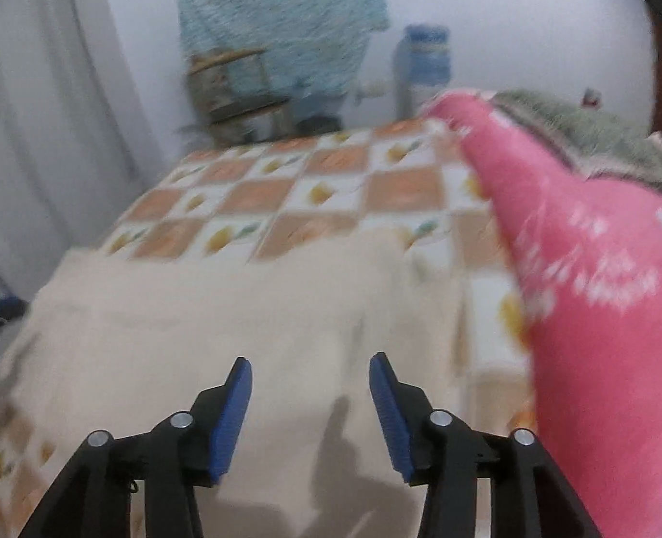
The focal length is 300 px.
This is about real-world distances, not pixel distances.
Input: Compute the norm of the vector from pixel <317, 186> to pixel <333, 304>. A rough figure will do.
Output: about 248 mm
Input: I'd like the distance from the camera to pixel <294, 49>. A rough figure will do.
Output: about 1500 mm
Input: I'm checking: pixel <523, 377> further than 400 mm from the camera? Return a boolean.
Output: false
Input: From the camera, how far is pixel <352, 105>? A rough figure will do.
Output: about 1748 mm
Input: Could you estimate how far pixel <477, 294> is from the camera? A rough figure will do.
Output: about 220 mm
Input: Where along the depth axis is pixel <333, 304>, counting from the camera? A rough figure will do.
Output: about 201 mm
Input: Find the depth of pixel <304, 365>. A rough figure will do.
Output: about 171 mm
